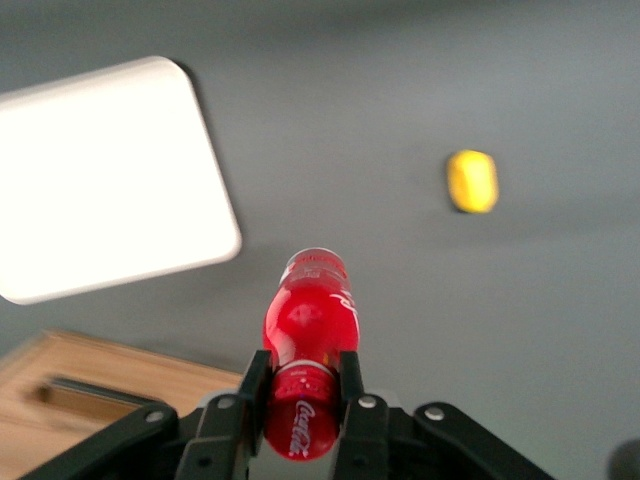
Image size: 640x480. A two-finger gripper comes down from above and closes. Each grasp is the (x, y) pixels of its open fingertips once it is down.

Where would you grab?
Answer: [[443, 186], [495, 171]]

